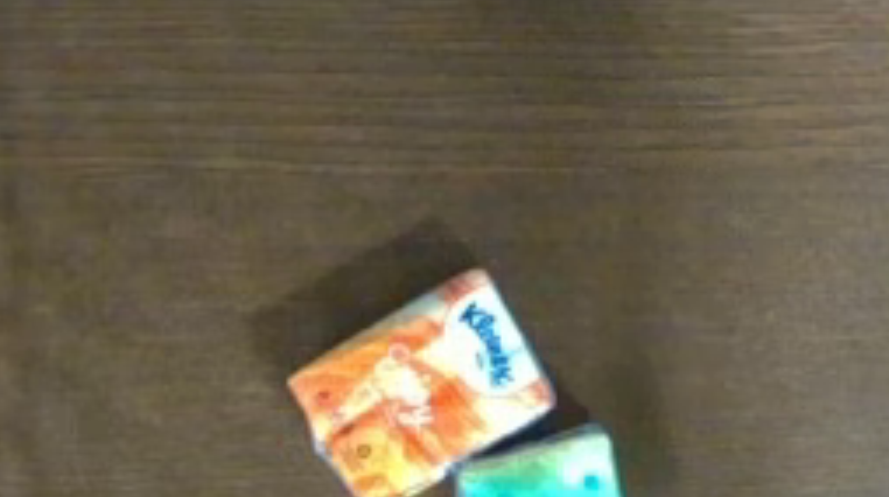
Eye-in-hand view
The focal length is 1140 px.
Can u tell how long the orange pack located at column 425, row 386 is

0.075 m

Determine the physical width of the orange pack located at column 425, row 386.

0.052 m

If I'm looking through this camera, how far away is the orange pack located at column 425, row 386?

0.375 m

